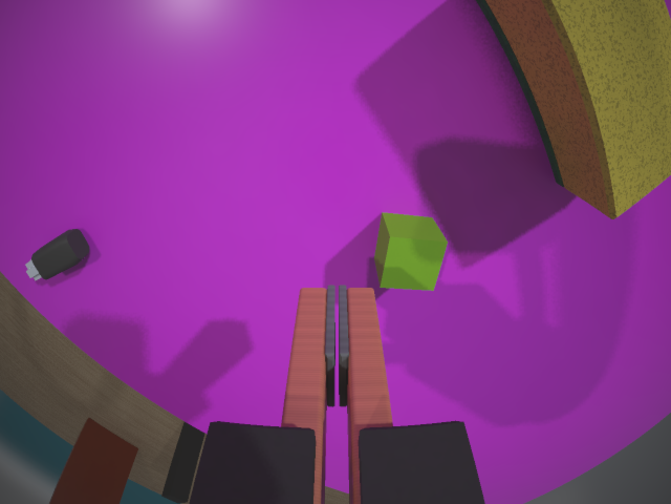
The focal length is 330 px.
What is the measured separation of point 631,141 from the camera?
7.2 centimetres

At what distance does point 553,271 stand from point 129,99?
0.21 meters

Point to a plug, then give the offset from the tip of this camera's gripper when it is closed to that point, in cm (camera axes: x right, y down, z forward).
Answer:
(58, 255), offset (-13.9, -1.6, 2.9)

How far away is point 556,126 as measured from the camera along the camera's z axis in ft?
0.31

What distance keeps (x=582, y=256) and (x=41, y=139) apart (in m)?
0.28

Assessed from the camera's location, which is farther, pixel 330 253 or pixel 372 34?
pixel 330 253

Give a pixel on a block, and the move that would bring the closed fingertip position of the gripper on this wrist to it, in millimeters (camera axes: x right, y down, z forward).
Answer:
(409, 252), offset (26, -18, 21)

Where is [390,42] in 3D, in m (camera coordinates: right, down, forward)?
(0.019, -0.073, 0.097)

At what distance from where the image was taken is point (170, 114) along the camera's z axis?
10.8cm

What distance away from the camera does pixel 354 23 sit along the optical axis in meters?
0.09

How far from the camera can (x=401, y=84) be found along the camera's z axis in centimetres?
10.5

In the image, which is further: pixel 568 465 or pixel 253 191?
pixel 568 465

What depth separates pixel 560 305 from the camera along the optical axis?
0.514ft

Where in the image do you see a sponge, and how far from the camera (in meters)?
(594, 90), 0.066 meters

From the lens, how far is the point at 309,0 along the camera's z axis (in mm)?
89

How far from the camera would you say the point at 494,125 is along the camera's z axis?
11.1 centimetres

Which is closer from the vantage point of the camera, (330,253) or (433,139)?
(433,139)

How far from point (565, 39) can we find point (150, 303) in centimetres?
20.5

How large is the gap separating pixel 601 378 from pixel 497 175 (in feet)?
0.75

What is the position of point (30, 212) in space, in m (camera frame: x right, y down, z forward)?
(-0.169, -0.022, 0.125)
